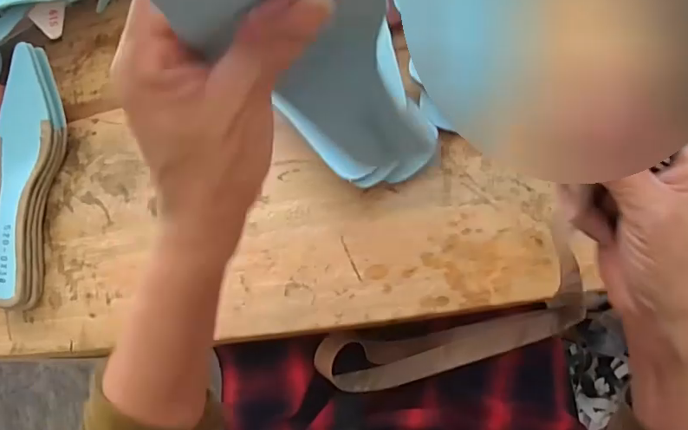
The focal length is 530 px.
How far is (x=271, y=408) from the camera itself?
18.44 inches

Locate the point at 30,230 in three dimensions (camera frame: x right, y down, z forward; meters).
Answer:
(-0.301, 0.010, 0.450)

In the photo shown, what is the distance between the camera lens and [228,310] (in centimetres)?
43.3

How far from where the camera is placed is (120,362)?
24.9 centimetres

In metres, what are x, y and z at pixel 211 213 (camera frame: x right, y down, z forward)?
(-0.053, -0.001, 0.208)

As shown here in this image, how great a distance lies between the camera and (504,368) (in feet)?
1.555

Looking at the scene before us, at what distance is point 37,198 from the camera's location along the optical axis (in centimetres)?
46.1

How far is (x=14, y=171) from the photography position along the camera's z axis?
17.88 inches

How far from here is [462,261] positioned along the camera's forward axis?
0.424 m

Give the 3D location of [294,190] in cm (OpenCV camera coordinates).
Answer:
(-4.1, -2.1, 44.8)

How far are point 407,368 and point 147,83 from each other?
1.307 ft

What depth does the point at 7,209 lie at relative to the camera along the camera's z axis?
0.450 m

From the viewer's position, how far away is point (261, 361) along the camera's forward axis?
1.580 feet
